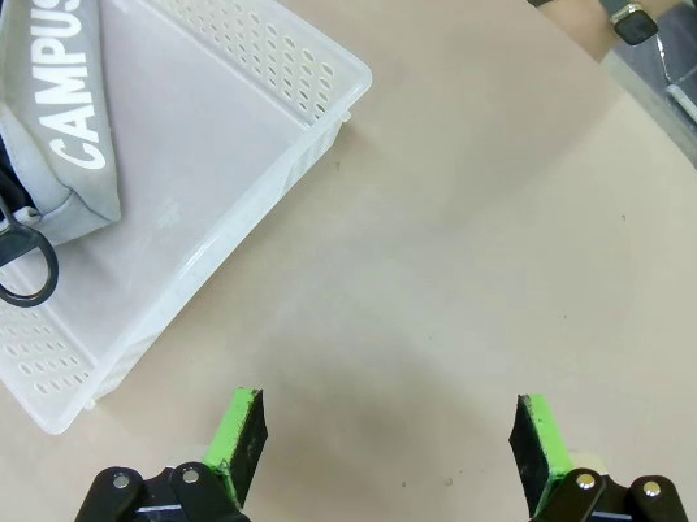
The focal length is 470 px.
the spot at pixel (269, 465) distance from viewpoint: 24.0 cm.
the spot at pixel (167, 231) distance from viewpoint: 25.4 cm.
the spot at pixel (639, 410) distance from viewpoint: 26.5 cm.
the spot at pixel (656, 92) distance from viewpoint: 129.7 cm.
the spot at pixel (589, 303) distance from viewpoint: 27.2 cm.
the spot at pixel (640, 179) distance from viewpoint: 29.2 cm.
